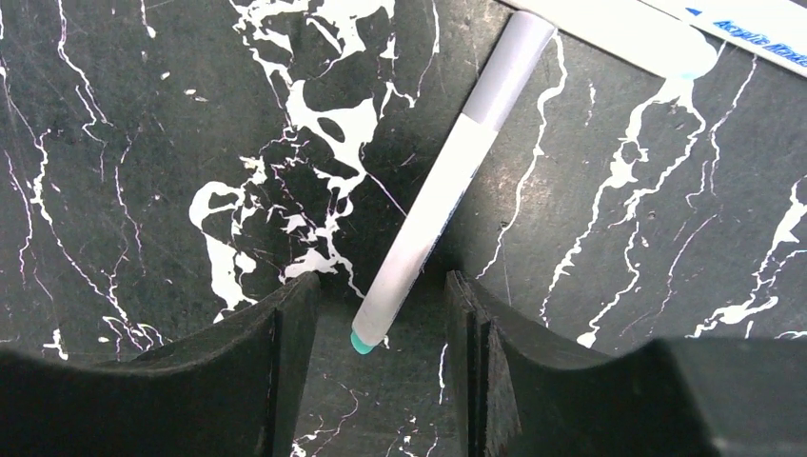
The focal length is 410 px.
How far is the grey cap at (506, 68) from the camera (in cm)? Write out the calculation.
True size ~ 1.2 cm
Opposite edges: (489, 59), (526, 80)
Size in pixels = sqrt((526 - 489)**2 + (80 - 59)**2) = 43 px
Depth = focal length * true size / size in pixels = 410 * 1.2 / 43 = 11.4 cm
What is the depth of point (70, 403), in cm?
4.0
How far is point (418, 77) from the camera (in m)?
0.120
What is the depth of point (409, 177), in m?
0.134
